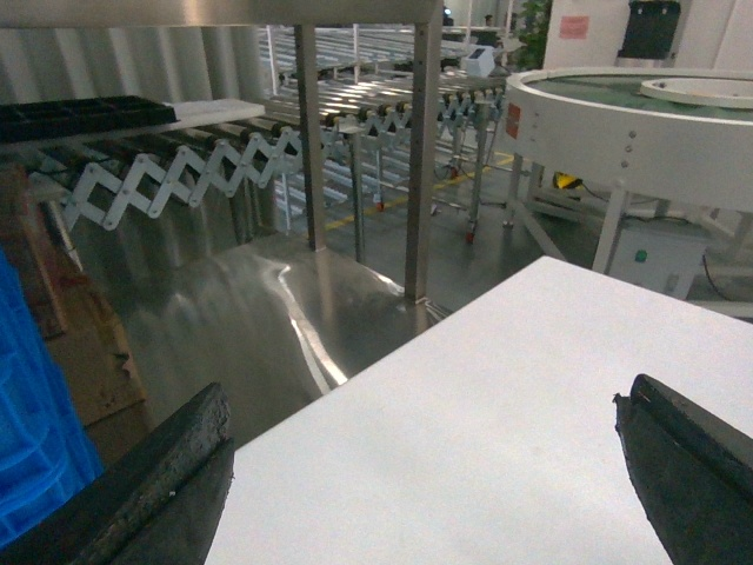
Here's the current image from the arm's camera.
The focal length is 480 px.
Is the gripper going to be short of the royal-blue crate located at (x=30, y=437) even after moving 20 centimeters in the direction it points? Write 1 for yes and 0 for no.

0

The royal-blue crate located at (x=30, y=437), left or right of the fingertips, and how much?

9.5 inches to the left, more or less.

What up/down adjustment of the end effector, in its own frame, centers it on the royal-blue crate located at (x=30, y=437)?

Move the gripper 6.6 inches down.

